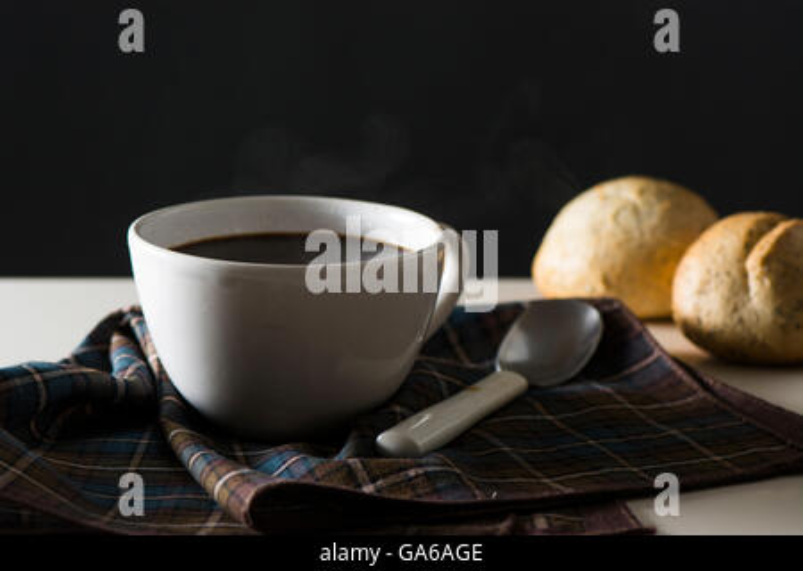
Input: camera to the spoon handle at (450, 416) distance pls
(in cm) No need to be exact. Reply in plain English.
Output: Estimated at 56 cm.
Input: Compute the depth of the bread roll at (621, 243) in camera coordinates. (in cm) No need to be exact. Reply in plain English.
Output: The camera is 70 cm from the bread roll at (621, 243).
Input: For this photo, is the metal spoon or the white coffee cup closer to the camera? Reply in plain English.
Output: The white coffee cup is nearer.
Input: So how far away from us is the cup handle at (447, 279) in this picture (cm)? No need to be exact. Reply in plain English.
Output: Looks like 59 cm.
